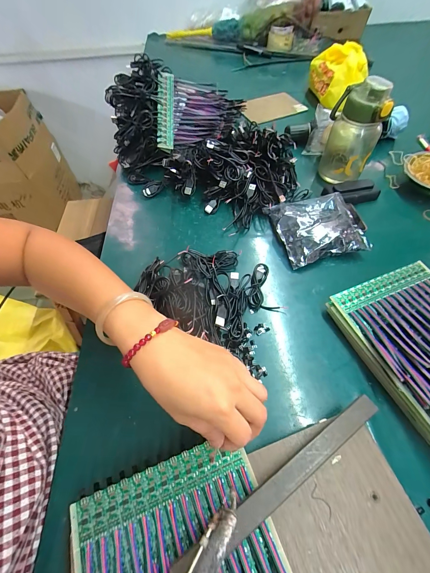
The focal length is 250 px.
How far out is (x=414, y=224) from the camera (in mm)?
474

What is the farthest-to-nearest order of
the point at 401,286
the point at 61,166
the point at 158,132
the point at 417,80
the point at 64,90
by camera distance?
the point at 61,166, the point at 64,90, the point at 417,80, the point at 158,132, the point at 401,286

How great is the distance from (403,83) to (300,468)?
3.601 ft

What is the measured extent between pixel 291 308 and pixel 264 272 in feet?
0.243

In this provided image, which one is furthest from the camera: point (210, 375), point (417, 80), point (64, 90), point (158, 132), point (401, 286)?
point (64, 90)

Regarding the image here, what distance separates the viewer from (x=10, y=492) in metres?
0.241

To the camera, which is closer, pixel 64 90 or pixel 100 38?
pixel 100 38

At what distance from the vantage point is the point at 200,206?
503 mm

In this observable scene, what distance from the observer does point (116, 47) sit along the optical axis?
851 mm

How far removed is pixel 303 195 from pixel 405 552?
19.45 inches

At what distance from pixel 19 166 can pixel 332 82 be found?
1.185 meters

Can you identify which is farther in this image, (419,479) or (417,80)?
(417,80)

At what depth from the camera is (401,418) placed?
11.86 inches

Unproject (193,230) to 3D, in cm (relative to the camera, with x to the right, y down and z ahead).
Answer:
(-4.0, -10.3, 46.7)

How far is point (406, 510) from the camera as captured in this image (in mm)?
234

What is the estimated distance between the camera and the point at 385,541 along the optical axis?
223 mm

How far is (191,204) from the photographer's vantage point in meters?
0.506

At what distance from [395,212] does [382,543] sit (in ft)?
1.635

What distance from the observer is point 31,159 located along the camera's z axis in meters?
1.091

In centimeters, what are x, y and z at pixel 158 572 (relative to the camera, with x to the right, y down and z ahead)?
(-4.6, 23.6, 20.9)

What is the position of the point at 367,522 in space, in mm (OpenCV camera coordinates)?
(138, 213, 230)

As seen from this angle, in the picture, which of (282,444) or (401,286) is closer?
(282,444)

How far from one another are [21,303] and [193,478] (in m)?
0.950
